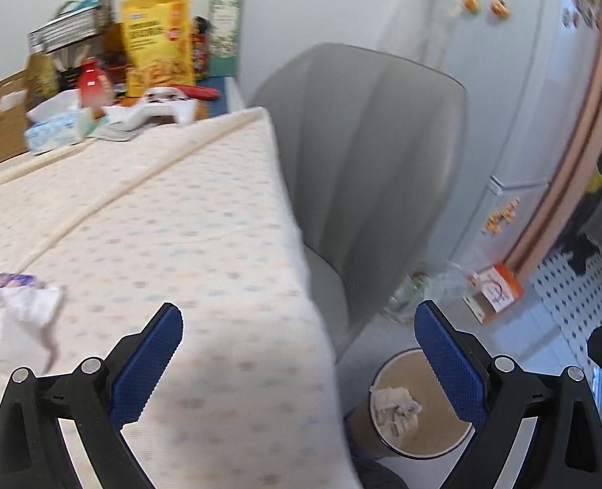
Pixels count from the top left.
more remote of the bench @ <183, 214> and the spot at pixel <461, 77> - the spot at pixel <461, 77>
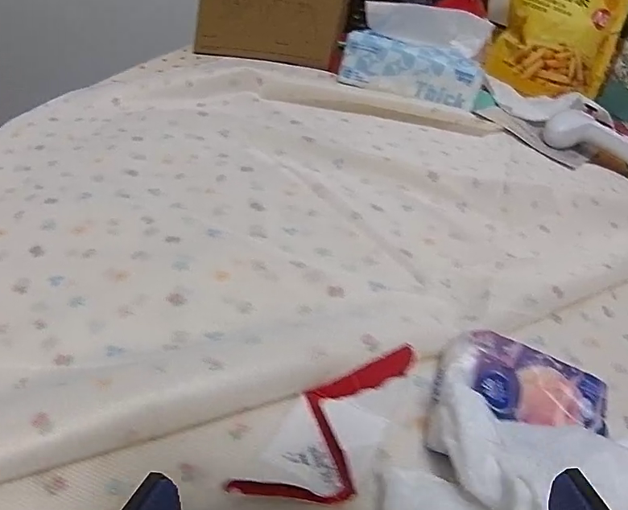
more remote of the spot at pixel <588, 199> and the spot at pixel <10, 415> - the spot at pixel <588, 199>
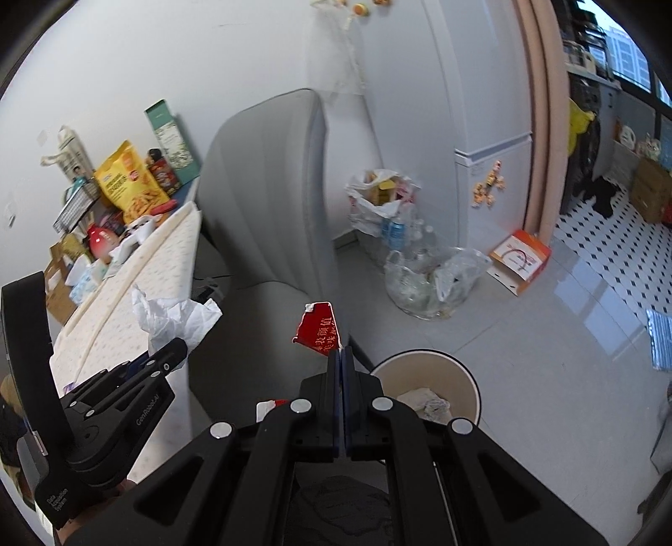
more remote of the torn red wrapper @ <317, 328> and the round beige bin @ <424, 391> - the round beige bin
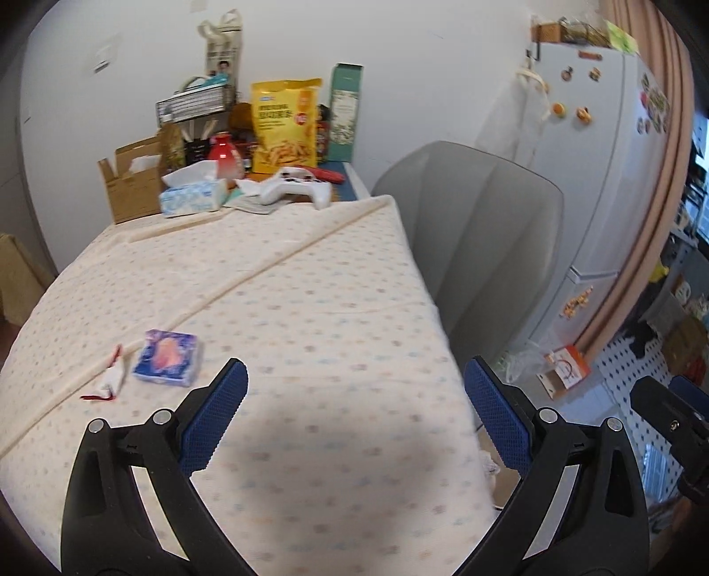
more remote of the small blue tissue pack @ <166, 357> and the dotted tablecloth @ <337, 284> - the dotted tablecloth
